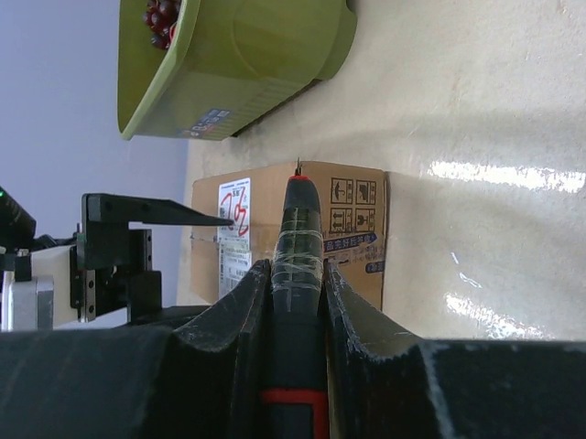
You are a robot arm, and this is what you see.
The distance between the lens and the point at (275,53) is 320 mm.
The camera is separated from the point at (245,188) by 336 mm.
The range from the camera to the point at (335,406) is 97 mm.
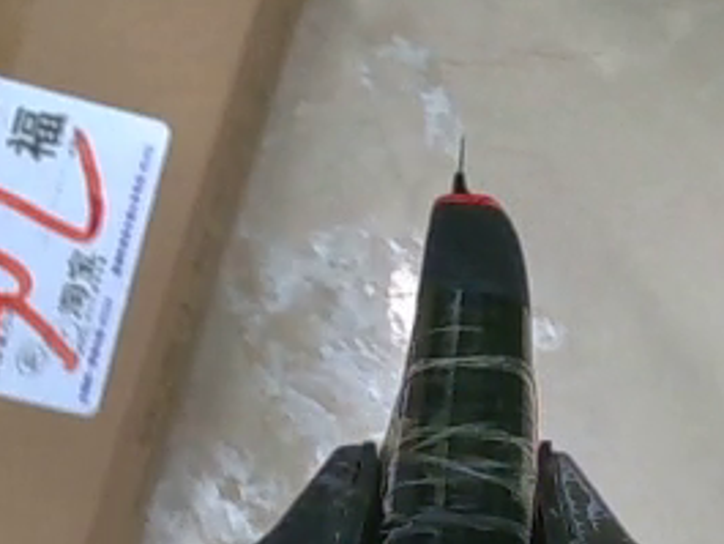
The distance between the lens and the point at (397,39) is 376 mm.
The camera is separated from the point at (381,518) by 123 mm.
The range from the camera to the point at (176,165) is 277 mm.
